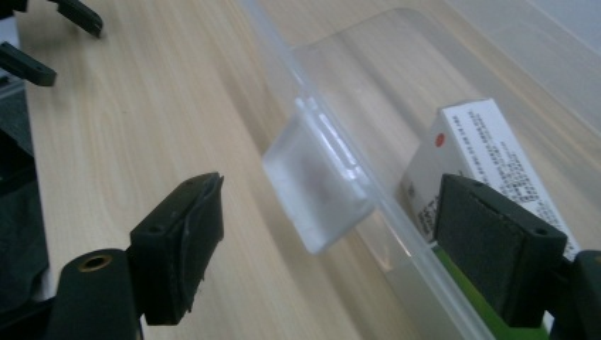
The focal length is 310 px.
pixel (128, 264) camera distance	6.4 centimeters
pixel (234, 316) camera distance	20.6 centimeters
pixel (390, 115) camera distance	26.3 centimeters
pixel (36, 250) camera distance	30.5 centimeters
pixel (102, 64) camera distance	31.1 centimeters
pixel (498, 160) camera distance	13.6 centimeters
